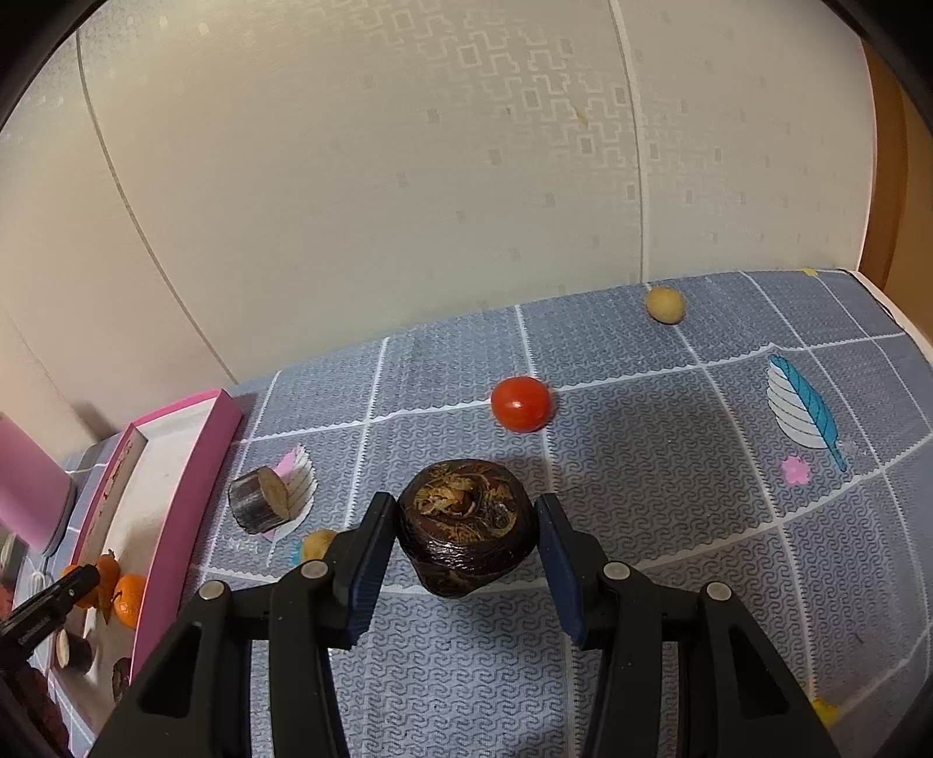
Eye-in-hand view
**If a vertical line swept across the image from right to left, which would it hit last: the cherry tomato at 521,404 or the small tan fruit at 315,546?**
the small tan fruit

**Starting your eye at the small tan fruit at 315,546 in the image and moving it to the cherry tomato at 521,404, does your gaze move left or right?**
right

